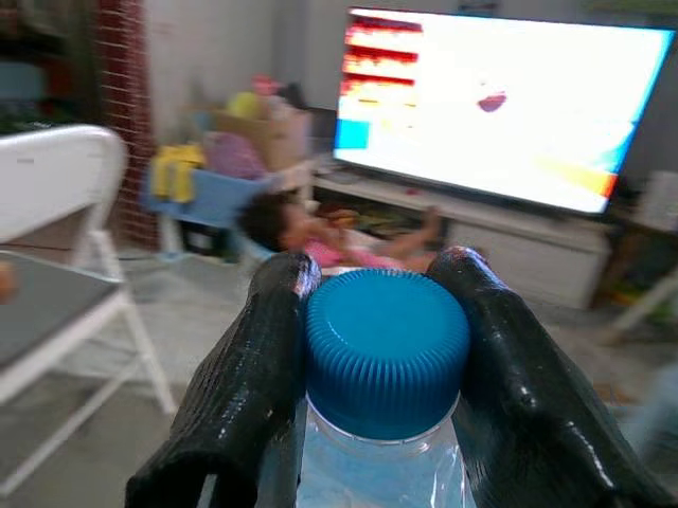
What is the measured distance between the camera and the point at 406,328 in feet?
0.24

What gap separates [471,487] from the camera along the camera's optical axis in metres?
0.07

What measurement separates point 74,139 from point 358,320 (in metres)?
0.80

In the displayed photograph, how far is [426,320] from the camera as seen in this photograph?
0.07 m

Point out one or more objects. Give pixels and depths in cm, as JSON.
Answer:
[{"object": "blue ribbed cap", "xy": [386, 349], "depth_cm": 6.9}]

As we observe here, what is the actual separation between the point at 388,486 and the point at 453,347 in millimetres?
35

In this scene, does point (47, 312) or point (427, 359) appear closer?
point (427, 359)

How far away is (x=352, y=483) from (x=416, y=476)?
0.01 meters

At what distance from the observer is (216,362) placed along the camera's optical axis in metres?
0.06

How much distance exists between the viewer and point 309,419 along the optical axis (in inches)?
2.95

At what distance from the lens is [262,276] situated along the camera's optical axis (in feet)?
0.29

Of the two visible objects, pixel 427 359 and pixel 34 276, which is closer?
pixel 427 359

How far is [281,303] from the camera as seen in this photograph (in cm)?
7.5

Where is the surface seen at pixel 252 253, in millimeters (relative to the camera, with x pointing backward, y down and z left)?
(-1191, 10, 235)

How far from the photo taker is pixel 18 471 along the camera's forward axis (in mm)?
903

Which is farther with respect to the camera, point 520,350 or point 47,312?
point 47,312

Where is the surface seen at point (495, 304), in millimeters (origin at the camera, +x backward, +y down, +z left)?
(-75, 9, -28)

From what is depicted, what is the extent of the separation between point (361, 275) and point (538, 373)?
1.44 inches
